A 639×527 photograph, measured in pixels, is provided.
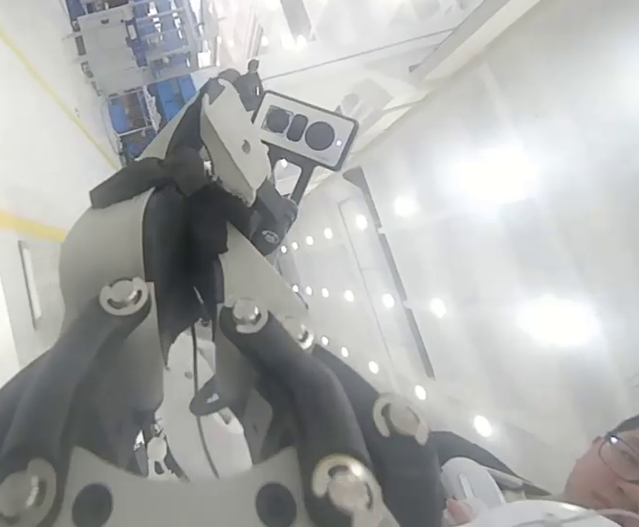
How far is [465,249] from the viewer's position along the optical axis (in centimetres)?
918.6

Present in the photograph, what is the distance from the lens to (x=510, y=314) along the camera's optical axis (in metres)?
8.919

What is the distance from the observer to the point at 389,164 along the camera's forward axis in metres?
9.841

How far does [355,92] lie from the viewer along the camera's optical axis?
8.307 m

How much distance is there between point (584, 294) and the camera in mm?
7995

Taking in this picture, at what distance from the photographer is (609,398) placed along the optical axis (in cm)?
822.6

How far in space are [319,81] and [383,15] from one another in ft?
6.077

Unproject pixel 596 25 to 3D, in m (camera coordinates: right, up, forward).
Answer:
(3.250, 3.009, 6.084)

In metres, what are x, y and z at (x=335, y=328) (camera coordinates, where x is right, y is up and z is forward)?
(0.160, -1.268, 9.549)

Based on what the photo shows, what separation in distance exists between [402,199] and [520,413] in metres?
4.310

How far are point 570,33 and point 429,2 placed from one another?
2588mm

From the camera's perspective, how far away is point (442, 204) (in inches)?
362.57

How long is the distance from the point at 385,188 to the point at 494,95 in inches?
112.79

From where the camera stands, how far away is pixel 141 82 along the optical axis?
555.2cm

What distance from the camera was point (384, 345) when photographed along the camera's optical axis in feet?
32.450

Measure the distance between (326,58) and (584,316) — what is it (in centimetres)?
575.8

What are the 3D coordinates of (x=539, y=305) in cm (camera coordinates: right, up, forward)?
(334.3, -56.1, 851.6)

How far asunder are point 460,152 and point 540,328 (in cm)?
319.9
